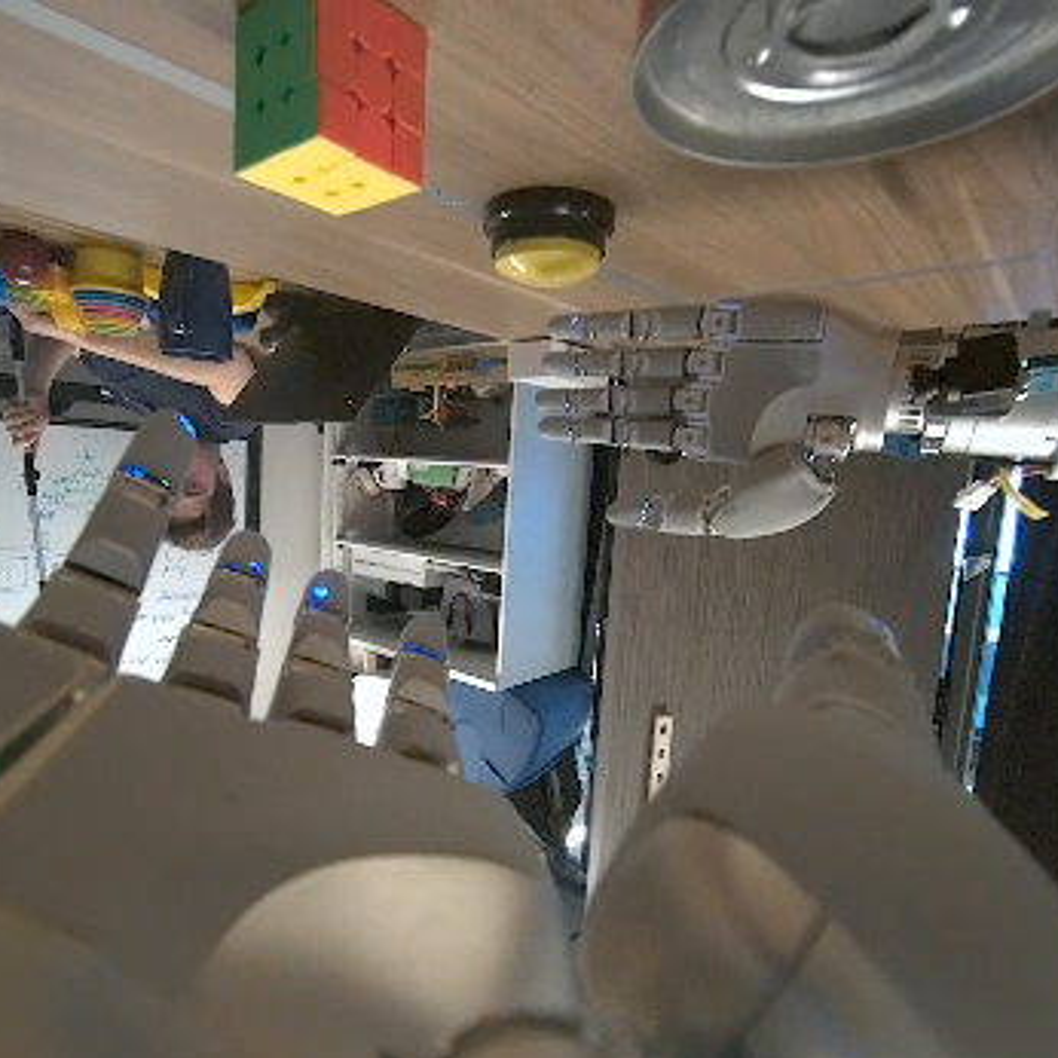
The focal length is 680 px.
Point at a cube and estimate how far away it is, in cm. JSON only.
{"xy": [331, 59], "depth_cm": 23.6}
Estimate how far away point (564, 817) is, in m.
2.30
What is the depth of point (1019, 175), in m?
0.35
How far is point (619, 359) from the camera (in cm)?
51.7
